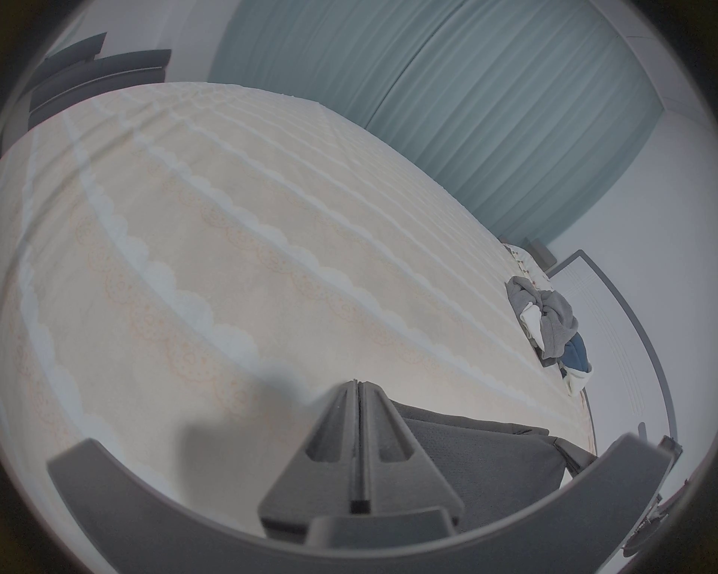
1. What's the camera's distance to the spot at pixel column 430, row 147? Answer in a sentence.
The spot at pixel column 430, row 147 has a depth from the camera of 1070 millimetres.
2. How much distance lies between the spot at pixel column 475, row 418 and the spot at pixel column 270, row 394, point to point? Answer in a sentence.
From the spot at pixel column 475, row 418 to the spot at pixel column 270, row 394 it is 163 millimetres.
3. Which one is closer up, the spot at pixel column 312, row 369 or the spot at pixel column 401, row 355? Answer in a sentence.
Of the spot at pixel column 312, row 369 and the spot at pixel column 401, row 355, the one in front from the camera's view is the spot at pixel column 312, row 369.
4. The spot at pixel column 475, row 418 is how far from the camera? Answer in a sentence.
The spot at pixel column 475, row 418 has a depth from the camera of 131 millimetres.
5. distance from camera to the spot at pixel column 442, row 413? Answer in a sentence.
From the viewpoint of this photo, the spot at pixel column 442, row 413 is 118 millimetres away.
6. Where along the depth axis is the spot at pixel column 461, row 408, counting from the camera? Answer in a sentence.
Judging by eye, the spot at pixel column 461, row 408 is 130 millimetres from the camera.
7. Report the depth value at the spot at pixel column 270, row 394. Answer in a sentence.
The spot at pixel column 270, row 394 is at a depth of 78 millimetres.
